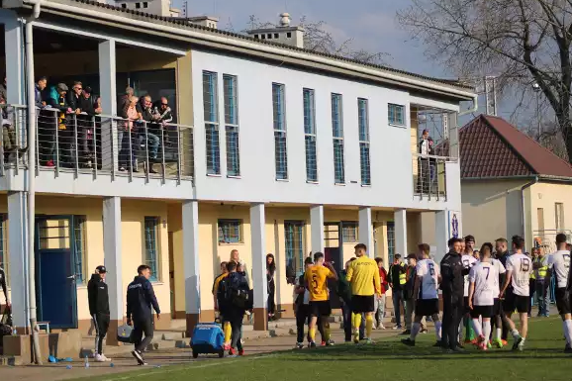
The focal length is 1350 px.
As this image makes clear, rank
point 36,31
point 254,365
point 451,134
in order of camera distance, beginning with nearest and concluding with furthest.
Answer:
point 254,365, point 36,31, point 451,134

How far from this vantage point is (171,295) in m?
32.1

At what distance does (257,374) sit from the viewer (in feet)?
63.6

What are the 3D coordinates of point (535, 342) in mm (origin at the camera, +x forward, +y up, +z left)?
(24208, -2742, -4496)

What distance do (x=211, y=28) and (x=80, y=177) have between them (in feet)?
17.8

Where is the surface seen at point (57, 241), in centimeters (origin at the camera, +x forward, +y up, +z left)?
(2810, -107, 476)

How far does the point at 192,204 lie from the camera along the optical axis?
1142 inches

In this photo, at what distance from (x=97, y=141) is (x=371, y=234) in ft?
39.2

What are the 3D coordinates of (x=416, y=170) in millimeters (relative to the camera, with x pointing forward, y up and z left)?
(40464, 595, -3913)

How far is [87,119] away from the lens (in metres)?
26.2

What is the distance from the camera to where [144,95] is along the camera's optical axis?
29086 millimetres

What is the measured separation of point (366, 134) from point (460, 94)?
19.8 ft

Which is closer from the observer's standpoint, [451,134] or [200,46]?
[200,46]

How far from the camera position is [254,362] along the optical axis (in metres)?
21.8

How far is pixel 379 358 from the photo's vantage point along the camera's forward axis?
70.1 ft

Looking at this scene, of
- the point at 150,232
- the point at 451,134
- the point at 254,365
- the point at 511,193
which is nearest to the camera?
the point at 254,365

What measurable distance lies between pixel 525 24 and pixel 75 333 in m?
28.8

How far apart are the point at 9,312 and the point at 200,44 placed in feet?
23.4

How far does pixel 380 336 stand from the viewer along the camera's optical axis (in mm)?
28867

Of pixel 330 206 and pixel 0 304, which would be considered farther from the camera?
pixel 330 206

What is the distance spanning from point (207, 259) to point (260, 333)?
2.94m

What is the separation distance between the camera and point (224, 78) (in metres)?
30.3

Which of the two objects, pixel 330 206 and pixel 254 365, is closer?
pixel 254 365
